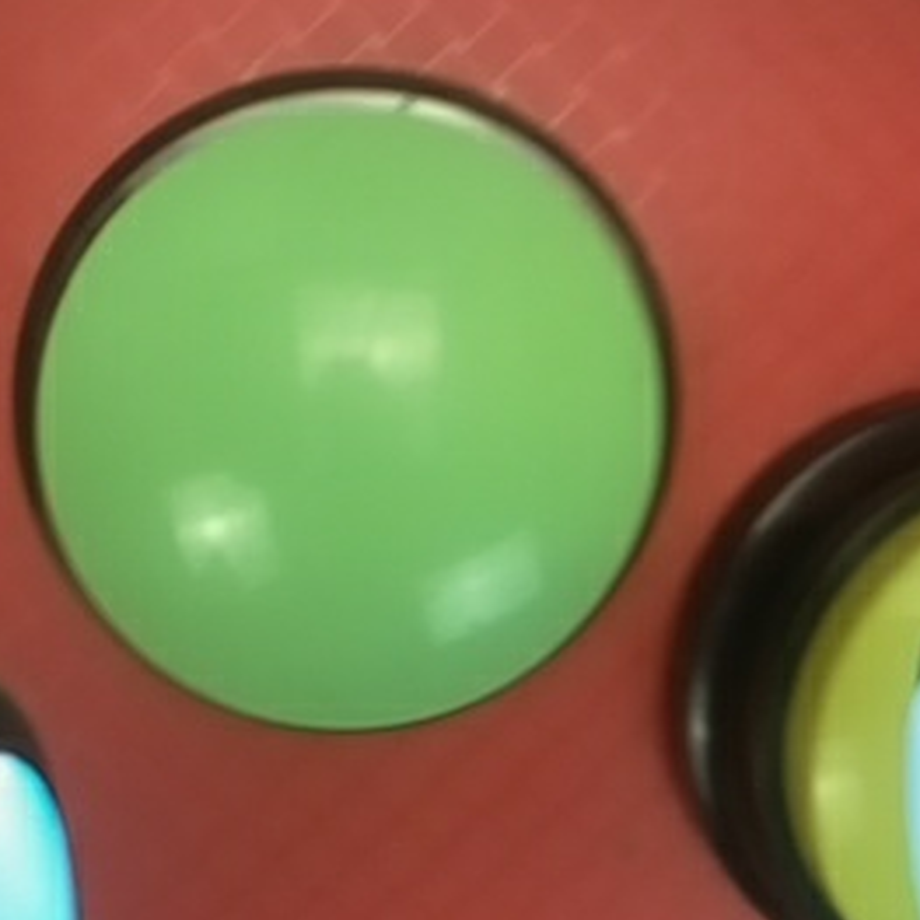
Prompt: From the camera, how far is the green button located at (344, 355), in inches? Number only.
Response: 5.1

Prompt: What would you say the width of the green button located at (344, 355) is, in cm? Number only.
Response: 7.3

